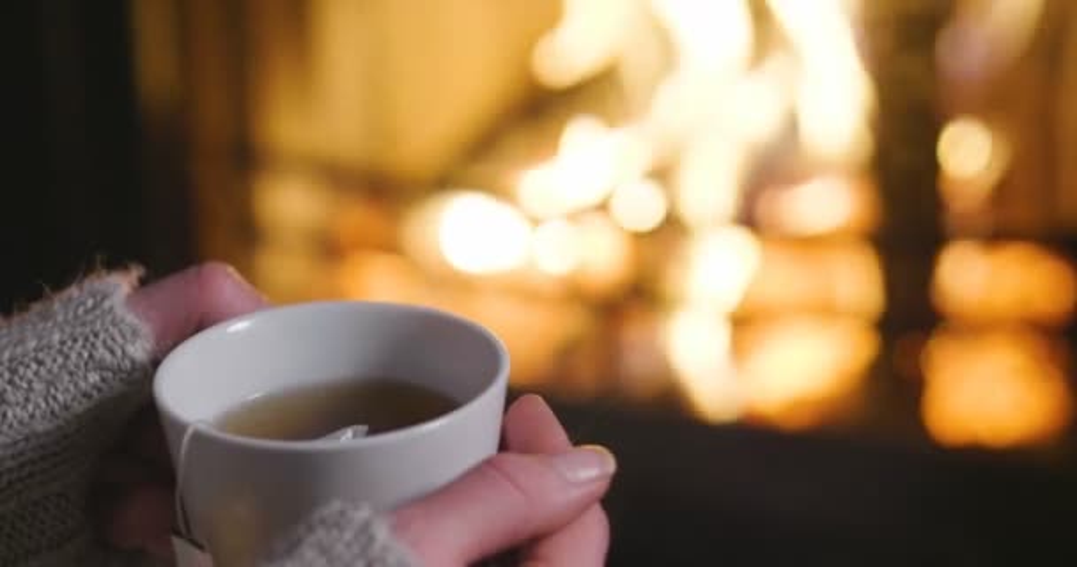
The camera sees the tea bag string at a depth of 55.1 centimeters.
The spot at pixel (43, 349) appears at a camera distance of 59.5 centimeters.
The cup rim is at a depth of 52.3 centimeters.
Looking through the camera, the spot at pixel (390, 415) is about 59.8 centimeters away.
The 3D distance between the spot at pixel (390, 415) and the cup rim at (326, 445) comes to 7.6 centimeters.
Measured point to point, the spot at pixel (43, 349) and the tea bag string at (181, 481) are 7.3 centimeters apart.
